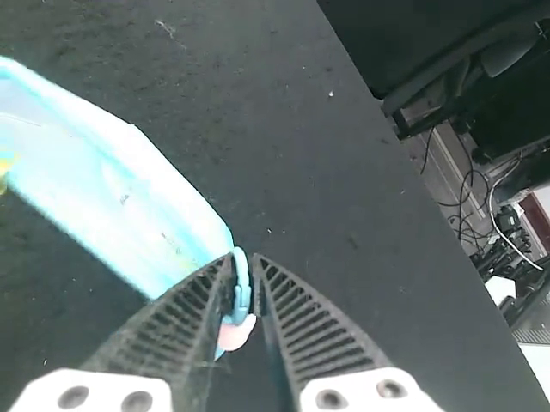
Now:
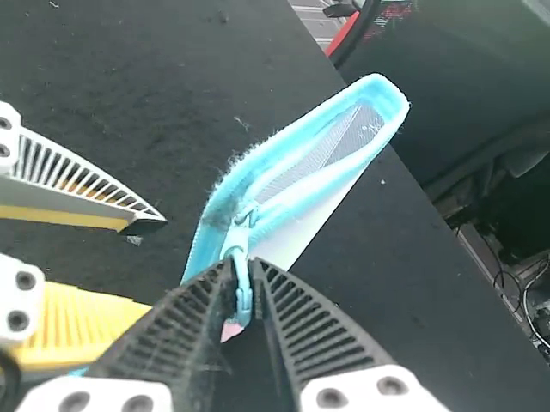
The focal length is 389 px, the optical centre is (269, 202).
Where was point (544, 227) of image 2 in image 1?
[518, 127]
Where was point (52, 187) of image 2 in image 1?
out of view
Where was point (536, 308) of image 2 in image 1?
[500, 205]
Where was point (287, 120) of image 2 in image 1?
[219, 20]
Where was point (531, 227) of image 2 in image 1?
[505, 126]
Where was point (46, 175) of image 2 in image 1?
out of view
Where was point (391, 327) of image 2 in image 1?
[325, 249]
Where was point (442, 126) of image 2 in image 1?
[412, 21]
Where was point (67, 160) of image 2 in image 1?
out of view
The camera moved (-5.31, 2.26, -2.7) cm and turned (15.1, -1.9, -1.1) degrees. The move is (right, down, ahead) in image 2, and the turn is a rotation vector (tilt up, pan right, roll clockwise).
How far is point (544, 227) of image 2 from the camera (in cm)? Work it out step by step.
In image 1: (518, 127)
Lens distortion: small
Without the rotation = (518, 127) rotated by (-15.1, 1.9, 1.1) degrees = (533, 235)
Parallax in x = 533 − 544 = -11 px
Pixels from centre = 533 − 269 = 264 px
Depth = (focal length × move right − pixels from centre × move ahead) / parallax = (389 × (-5.31) − 264 × (-2.7)) / (-11) = (-2065.59 − (-712.8)) / (-11) = -1352.79 / (-11) = 123.0 cm
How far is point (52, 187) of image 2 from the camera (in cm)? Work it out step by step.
In image 1: out of view, so can't triangulate
Depth by eye ≈ 16.7 cm
